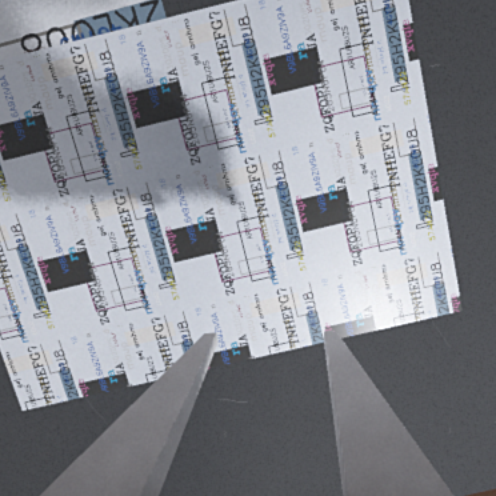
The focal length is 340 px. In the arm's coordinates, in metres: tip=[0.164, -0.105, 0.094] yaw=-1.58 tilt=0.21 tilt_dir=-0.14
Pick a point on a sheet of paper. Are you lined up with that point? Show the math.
Sheet of paper: pixel (198, 186)
Where the gripper would land: (280, 278)
Offset right in the picture ~ -0.050 m
Offset up in the picture ~ 0.059 m
Picture right, in the arm's axes = (cos(yaw), sin(yaw)) = (cos(-1.58), sin(-1.58)) = (-0.009, -1.000)
Picture up, in the arm's axes = (-sin(yaw), cos(yaw)) = (1.000, -0.009)
Move = offset right * picture right + offset up * picture up = -0.050 * (-0.009, -1.000) + 0.059 * (1.000, -0.009) = (0.059, 0.049) m
Goal = tip + move = (0.164, -0.105) + (0.059, 0.049) = (0.223, -0.056) m
Distance to move = sqrt(0.059**2 + 0.049**2) = 0.077 m
Lined up (within 0.02 m)? 0.077 >= 0.02, so no
